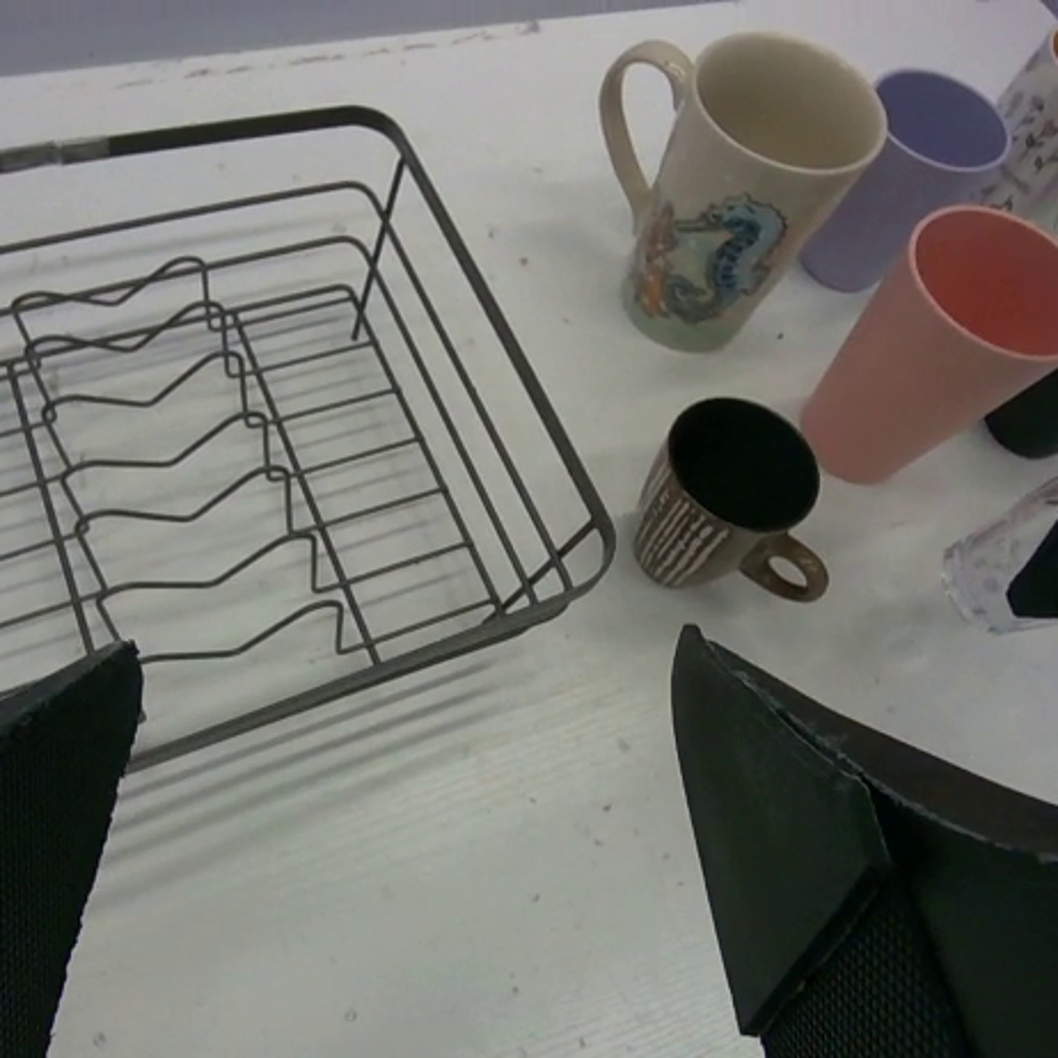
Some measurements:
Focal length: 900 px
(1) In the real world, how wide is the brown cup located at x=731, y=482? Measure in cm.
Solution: 7.1 centimeters.
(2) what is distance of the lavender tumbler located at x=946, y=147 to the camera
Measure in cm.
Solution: 49.1 centimeters.
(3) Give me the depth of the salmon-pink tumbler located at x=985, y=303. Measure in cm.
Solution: 42.6 centimeters.
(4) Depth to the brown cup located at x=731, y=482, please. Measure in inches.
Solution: 16.4 inches.
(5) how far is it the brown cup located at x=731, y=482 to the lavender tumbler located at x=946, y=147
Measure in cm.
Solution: 25.3 centimeters.
